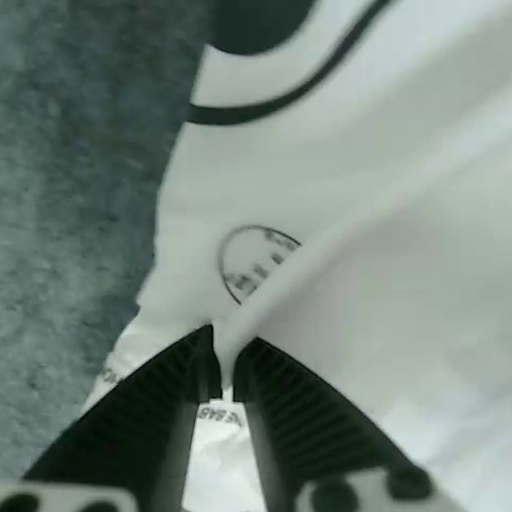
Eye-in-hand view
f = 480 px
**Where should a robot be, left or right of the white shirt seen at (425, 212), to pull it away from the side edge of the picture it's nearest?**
Left.

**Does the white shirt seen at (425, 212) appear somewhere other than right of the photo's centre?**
No.

